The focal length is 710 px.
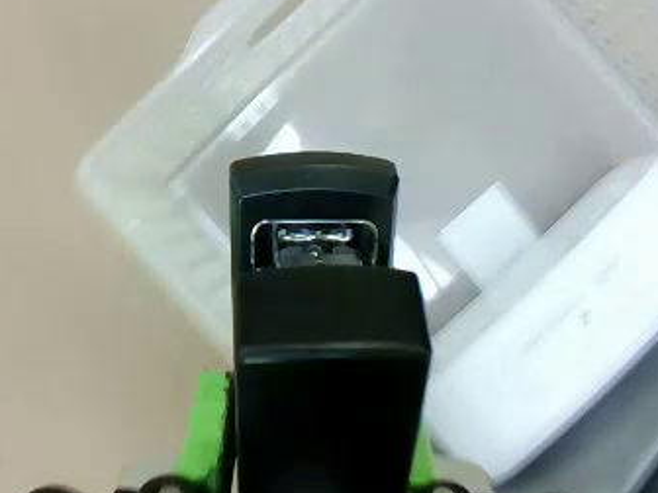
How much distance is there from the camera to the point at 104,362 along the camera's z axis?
1.100 feet

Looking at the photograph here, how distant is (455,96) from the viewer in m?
0.306

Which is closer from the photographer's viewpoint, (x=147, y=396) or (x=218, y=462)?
(x=218, y=462)

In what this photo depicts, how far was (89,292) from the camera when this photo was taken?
1.100 feet

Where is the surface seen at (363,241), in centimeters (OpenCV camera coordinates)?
(0.7, -0.1, 14.3)

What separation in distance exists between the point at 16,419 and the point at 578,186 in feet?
0.982

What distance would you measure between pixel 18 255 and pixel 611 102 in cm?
29.5

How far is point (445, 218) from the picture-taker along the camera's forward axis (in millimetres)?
308

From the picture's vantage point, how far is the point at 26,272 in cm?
34.0

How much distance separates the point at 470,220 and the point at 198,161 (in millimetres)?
126

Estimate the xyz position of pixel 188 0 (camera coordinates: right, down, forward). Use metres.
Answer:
(-0.066, -0.118, 0.323)

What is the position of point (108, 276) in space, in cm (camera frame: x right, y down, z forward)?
(-10.6, 1.5, 33.4)

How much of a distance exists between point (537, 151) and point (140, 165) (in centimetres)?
18.0

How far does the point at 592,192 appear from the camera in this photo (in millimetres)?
288

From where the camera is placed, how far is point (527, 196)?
30.2cm

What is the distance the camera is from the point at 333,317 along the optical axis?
10.8cm

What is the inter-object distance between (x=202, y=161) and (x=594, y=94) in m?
0.180

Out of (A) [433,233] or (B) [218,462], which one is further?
(A) [433,233]

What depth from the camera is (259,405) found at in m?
0.106

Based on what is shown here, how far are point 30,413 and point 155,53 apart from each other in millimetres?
196

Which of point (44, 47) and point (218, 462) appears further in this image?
point (44, 47)
